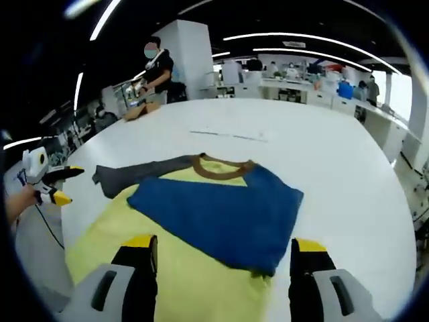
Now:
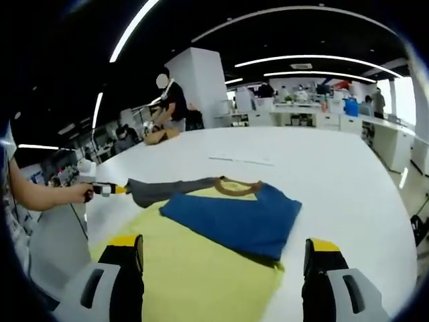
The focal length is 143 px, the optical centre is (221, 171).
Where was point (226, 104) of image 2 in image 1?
[211, 76]
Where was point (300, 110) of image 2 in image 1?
[290, 86]
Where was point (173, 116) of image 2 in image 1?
[156, 88]
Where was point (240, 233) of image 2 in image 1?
[226, 235]
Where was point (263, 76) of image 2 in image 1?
[252, 51]
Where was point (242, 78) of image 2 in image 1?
[229, 52]
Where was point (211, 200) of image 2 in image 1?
[188, 185]
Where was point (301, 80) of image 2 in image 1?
[293, 58]
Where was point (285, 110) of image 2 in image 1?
[274, 84]
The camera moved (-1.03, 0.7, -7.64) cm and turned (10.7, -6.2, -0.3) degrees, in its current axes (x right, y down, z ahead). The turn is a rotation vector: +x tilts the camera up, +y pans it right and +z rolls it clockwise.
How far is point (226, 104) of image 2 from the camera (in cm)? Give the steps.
In image 1: (211, 76)
Lens distortion: too large to triangulate
Estimated depth ≈ 265.4 cm
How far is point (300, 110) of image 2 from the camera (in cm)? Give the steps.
In image 1: (290, 86)
Lens distortion: too large to triangulate
Estimated depth ≈ 193.0 cm
